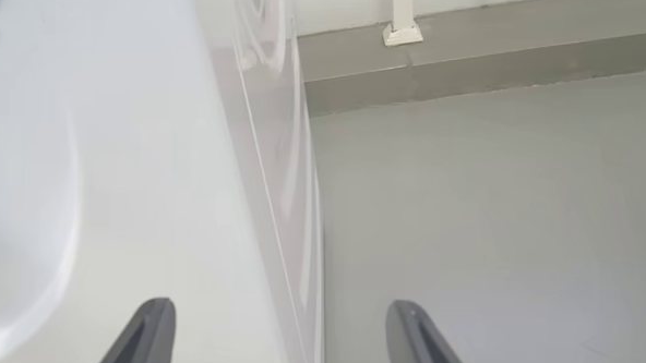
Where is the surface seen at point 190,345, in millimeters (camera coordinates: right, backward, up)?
(-78, -304, -97)

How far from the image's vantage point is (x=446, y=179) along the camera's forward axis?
2.619ft

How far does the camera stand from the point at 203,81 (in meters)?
0.214

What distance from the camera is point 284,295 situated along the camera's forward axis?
0.301 metres

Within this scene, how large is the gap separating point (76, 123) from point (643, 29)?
97.3 cm

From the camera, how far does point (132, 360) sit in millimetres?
81

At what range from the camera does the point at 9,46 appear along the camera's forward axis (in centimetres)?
22.0

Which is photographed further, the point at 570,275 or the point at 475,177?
the point at 475,177

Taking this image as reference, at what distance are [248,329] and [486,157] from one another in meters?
0.615

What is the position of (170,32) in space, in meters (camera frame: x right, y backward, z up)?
(-0.058, -0.202, 0.056)

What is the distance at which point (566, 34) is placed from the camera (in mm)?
970

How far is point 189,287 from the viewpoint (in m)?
0.277

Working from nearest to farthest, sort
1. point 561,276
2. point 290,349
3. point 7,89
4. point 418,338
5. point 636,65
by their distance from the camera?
point 418,338 < point 7,89 < point 290,349 < point 561,276 < point 636,65

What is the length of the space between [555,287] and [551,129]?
13.49 inches

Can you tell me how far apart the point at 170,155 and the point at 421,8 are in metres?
0.940

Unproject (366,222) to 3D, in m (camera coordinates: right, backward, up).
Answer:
(0.057, -0.735, -0.057)

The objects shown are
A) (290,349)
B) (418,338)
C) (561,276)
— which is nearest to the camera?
(418,338)

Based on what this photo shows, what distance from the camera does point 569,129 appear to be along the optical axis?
0.859m

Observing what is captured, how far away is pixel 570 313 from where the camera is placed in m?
0.568

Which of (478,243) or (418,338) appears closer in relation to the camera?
(418,338)

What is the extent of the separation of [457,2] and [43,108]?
3.200ft

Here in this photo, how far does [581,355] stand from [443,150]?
399mm

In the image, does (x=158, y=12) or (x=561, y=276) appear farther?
(x=561, y=276)
